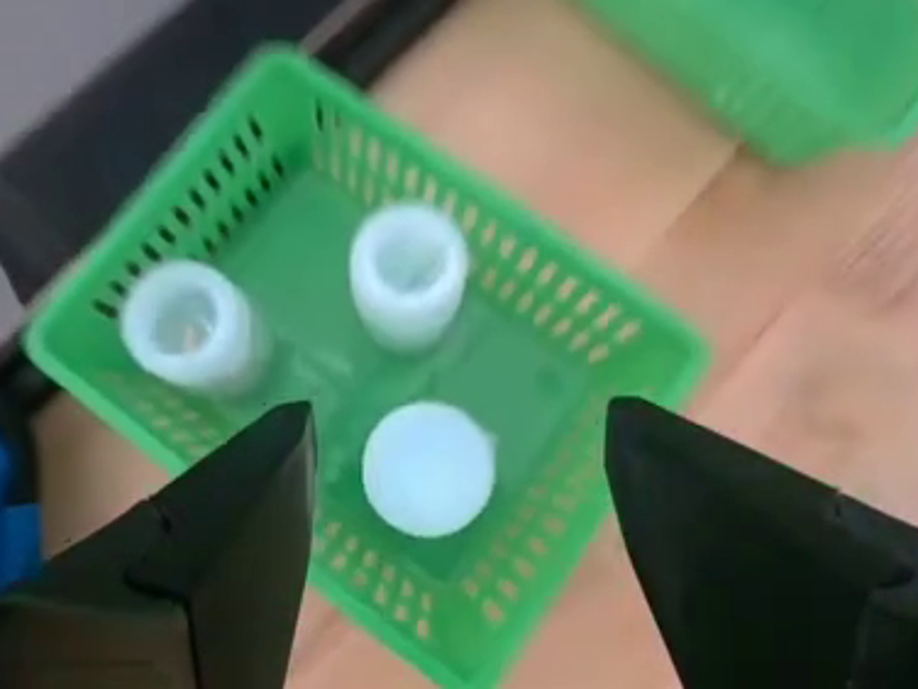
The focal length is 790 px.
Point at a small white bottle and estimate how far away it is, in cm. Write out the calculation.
Location: (408, 250)
Edges: (350, 277), (465, 277)
Size in pixels = 465 - 350 = 115 px
Physical size ≈ 3.1 cm
Distance = focal length · physical size / size in pixels = 790 · 3.1 / 115 = 21.3 cm
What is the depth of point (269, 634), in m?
0.081
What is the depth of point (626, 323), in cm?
22.2
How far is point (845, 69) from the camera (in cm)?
28.5
